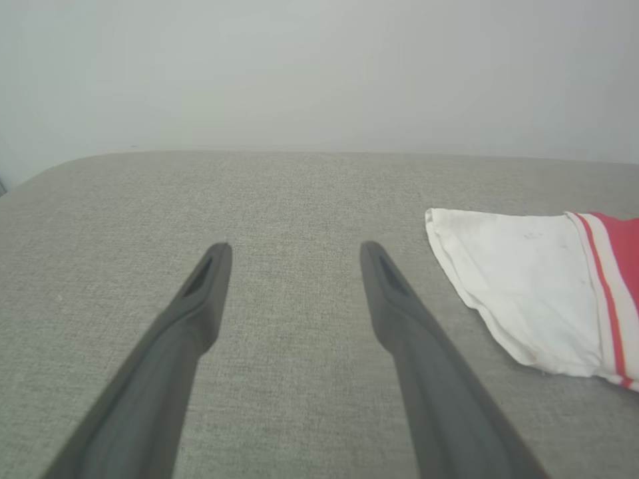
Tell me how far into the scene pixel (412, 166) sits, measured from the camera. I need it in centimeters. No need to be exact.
37 cm
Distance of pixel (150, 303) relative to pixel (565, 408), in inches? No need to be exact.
9 in
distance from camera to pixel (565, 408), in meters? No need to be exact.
0.16 m
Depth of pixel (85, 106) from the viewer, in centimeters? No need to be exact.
53 cm
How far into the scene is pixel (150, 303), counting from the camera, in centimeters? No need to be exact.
20 cm
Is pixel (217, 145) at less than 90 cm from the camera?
yes
